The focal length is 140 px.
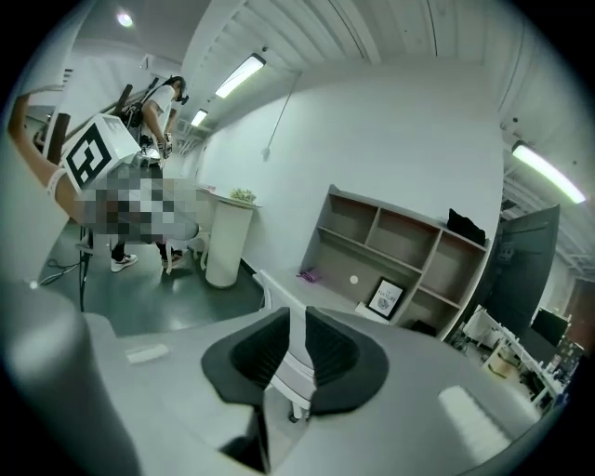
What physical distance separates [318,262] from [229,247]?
2.281 ft

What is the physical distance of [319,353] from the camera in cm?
8.7

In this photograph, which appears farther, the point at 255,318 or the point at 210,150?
the point at 210,150

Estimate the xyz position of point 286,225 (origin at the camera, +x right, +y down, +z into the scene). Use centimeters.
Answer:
(-8.4, -10.9, 116.8)

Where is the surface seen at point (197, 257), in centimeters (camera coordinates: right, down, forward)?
(-112.2, 21.0, 139.3)

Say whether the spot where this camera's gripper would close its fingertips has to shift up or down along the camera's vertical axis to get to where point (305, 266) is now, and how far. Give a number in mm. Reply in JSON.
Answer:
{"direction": "down", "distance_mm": 134}

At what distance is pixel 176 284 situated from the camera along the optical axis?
899 millimetres

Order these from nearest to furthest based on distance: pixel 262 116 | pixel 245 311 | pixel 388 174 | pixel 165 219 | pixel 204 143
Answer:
pixel 165 219 → pixel 388 174 → pixel 245 311 → pixel 262 116 → pixel 204 143

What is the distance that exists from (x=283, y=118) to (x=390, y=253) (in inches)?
66.56

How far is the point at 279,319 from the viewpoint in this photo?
8.9 centimetres

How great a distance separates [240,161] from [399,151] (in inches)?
75.59

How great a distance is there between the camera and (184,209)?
0.169 m

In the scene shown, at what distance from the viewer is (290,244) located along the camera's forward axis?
1136 mm

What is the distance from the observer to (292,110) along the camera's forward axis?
121.6cm

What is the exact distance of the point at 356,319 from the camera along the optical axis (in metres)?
0.079

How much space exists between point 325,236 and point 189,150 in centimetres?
729.2

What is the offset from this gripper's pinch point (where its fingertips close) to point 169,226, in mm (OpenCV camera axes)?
(-139, -67, 23)

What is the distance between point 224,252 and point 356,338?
115.0 cm

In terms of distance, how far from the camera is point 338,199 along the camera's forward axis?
0.848 meters

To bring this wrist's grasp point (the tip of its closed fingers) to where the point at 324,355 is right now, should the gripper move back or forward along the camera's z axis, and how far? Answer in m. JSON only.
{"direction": "back", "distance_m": 0.025}

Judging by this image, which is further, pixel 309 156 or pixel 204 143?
pixel 204 143

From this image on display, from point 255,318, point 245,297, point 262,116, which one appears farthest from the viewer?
point 262,116

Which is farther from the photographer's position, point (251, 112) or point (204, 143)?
point (204, 143)

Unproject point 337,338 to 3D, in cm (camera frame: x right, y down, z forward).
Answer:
(2.5, 6.1, 7.3)

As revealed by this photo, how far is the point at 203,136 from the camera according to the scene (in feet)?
12.312

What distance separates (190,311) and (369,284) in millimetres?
1176

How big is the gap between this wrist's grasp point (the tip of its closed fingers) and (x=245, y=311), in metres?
1.084
